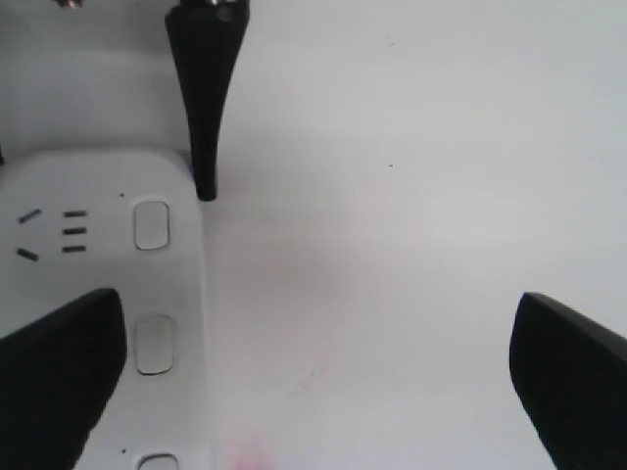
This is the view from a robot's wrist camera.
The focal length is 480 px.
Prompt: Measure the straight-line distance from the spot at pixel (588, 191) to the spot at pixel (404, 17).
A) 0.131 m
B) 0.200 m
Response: A) 0.131 m

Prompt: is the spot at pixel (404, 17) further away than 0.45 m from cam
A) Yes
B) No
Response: B) No

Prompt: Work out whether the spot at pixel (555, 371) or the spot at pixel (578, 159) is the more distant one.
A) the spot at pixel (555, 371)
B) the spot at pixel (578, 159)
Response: B) the spot at pixel (578, 159)

